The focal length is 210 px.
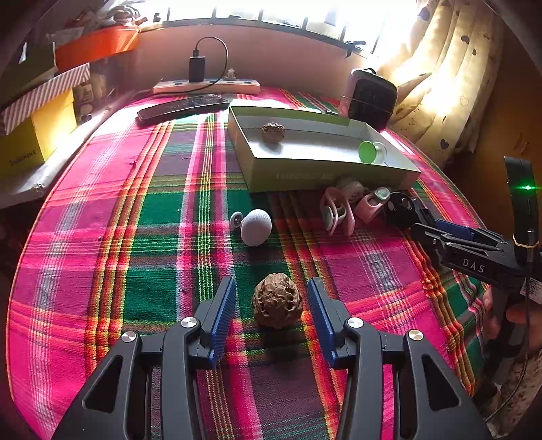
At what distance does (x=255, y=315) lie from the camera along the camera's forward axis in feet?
0.35

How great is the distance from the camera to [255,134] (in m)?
0.26

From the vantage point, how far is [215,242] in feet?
0.48

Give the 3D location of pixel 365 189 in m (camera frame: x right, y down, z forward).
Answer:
(0.098, -0.042, 0.198)

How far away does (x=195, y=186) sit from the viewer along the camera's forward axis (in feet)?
0.59

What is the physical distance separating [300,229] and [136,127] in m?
0.29

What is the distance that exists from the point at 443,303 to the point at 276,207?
18.9 cm

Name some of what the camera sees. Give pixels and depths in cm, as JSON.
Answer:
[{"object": "plaid-covered table", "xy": [101, 219], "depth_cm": 13.5}, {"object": "walnut", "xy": [276, 301], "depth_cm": 9.9}]

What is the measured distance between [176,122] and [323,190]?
23.7 centimetres

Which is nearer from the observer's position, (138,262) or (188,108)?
(138,262)

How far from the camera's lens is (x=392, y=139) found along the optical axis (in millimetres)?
417

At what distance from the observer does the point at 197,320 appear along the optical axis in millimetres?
77

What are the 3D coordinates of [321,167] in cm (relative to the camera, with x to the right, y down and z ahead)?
(4.5, -5.5, 17.6)

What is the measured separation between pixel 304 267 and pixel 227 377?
0.09m

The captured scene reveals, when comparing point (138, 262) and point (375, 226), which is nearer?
point (138, 262)

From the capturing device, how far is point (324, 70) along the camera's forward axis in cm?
51.6

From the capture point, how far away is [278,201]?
0.604 ft
